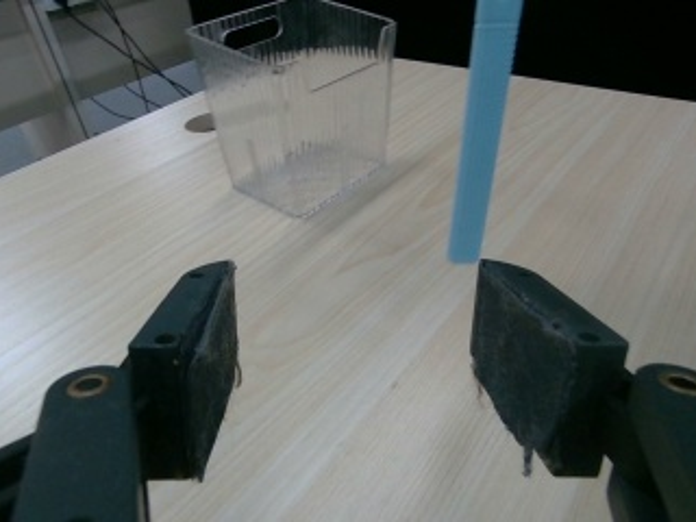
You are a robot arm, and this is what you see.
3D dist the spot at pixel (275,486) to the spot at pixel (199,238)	0.182 m
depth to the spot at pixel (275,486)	0.185 m
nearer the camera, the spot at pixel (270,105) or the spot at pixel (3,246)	The spot at pixel (270,105)
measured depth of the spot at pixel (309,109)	0.283 m
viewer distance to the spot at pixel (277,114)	0.275 m
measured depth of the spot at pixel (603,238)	0.300 m
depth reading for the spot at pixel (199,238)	0.315 m
